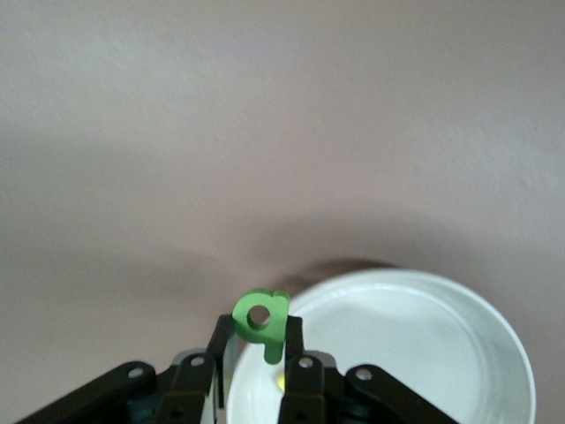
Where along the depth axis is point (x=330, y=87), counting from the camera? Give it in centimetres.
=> 20.8 centimetres.
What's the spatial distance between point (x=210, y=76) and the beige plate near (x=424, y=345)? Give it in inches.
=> 8.8 inches.
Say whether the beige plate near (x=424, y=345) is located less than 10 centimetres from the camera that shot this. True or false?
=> False.
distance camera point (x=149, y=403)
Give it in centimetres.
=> 10.5 centimetres.
